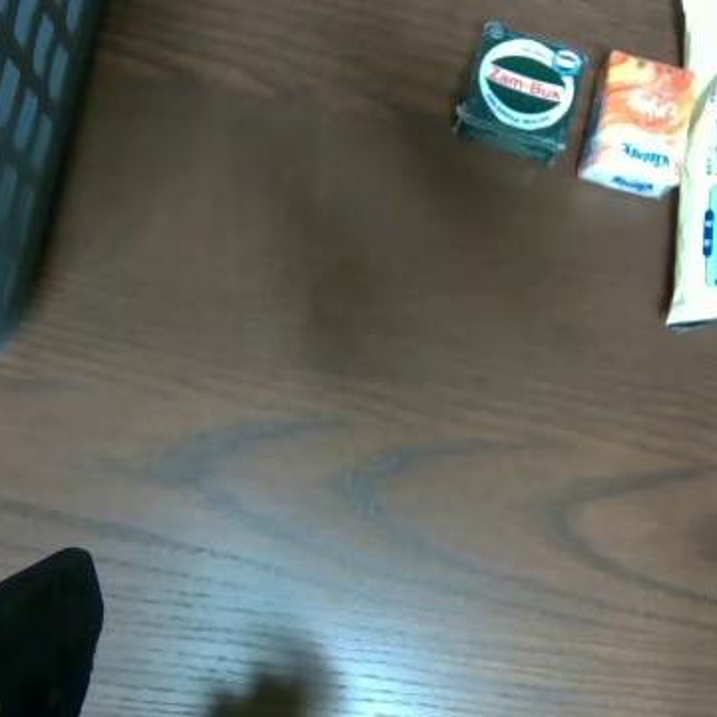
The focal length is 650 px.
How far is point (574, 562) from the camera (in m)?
0.36
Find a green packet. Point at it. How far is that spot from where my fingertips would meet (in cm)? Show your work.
Where the fingertips would meet: at (400, 589), depth ≈ 9.5 cm
Green packet: at (514, 112), depth ≈ 36.0 cm
Ahead = object depth − fingertip depth = 36.0 − 9.5 = 26.5 cm
Right of the fingertips ≈ 6.1 cm
Down from the fingertips ≈ -17.2 cm
Distance = √(ahead² + right² + down²) = √(26.5² + 6.1² + (-17.2)²) = 32.2 cm
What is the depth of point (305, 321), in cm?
35.6
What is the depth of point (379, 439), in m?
0.35
